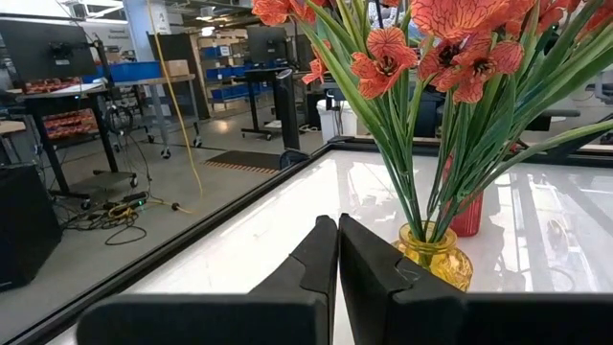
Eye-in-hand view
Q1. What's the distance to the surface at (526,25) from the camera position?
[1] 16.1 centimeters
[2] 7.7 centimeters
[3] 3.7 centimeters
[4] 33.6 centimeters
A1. 1

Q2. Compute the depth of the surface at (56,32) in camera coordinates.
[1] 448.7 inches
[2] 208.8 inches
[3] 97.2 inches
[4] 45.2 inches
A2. 3

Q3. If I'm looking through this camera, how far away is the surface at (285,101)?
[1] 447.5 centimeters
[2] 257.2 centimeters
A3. 2

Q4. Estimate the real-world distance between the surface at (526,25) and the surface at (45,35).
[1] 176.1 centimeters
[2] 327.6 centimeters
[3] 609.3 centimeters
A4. 2

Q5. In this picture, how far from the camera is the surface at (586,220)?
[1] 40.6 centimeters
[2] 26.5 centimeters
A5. 1

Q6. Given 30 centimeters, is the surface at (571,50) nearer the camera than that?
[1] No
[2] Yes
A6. 2

